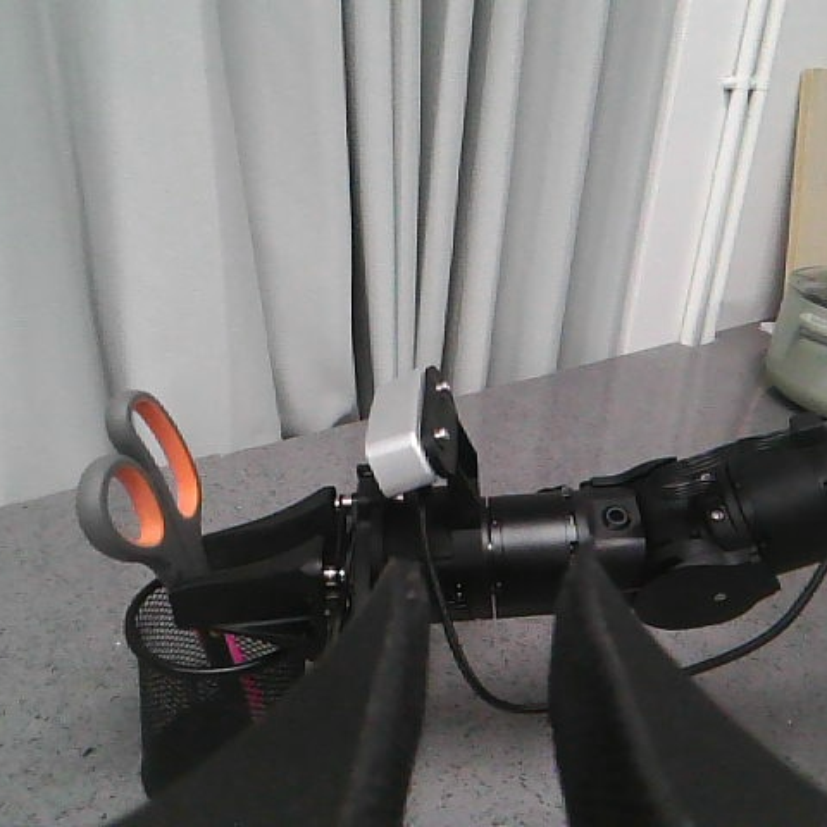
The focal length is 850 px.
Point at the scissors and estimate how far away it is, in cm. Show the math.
Position in the image: (169, 547)
Edges: (129, 391), (144, 563)
Span in the image = √((144 - 129)² + (563 - 391)²) = 173 px
True span ≈ 6.9 cm
Distance from the camera = focal length · true span / span in the image = 850 · 6.9 / 173 = 33.9 cm
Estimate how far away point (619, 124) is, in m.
0.98
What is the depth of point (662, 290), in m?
1.13
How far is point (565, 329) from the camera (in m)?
1.05
